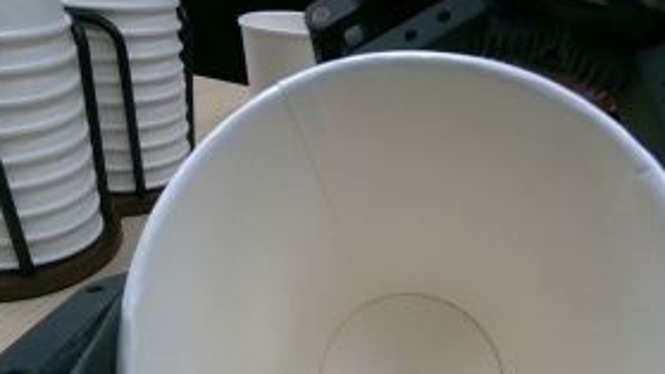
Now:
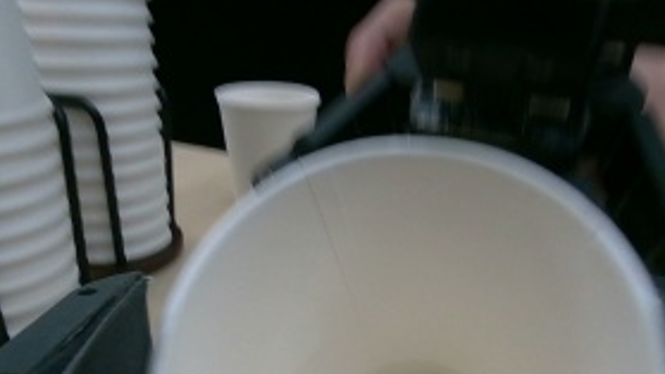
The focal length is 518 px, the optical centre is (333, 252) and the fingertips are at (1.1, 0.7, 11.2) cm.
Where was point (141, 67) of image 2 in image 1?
out of view
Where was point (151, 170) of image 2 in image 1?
[171, 97]
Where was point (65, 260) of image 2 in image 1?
[86, 188]
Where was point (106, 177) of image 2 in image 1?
[126, 103]
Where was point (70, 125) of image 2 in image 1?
[89, 43]
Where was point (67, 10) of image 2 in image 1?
out of view
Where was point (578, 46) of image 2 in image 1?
out of view
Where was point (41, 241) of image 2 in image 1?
[62, 166]
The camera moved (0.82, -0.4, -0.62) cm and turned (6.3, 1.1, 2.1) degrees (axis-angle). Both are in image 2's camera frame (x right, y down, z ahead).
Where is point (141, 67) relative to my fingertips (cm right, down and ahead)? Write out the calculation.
Match in image 1: out of view, so can't triangulate
Estimated depth ≈ 30.5 cm
Right of the camera = (x - centre x) * depth / focal length = (141 - 333) * 30.5 / 518 = -11.3 cm
Down from the camera = (y - centre y) * depth / focal length = (67 - 252) * 30.5 / 518 = -10.9 cm
From the fingertips = (right, down, depth) - fingertips = (-11.3, -10.9, 30.5) - (1.1, 0.7, 11.2) = (-12.4, -11.6, 19.3) cm
Between the fingers? no
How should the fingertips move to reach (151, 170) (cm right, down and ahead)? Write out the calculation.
Match in image 1: (171, 97)
Lens distortion: small
Corrected for the turn = (171, 97) rotated by (-6.3, -1.1, -2.1) degrees = (160, 163)
Disparity in x = 160 - 151 = 9 px, too small to triangulate
Estimated depth ≈ 33.1 cm
Right of the camera = (x - centre x) * depth / focal length = (151 - 333) * 33.1 / 518 = -11.6 cm
Down from the camera = (y - centre y) * depth / focal length = (170 - 252) * 33.1 / 518 = -5.2 cm
From the fingertips = (right, down, depth) - fingertips = (-11.6, -5.2, 33.1) - (1.1, 0.7, 11.2) = (-12.7, -5.9, 21.9) cm
Between the fingers? no
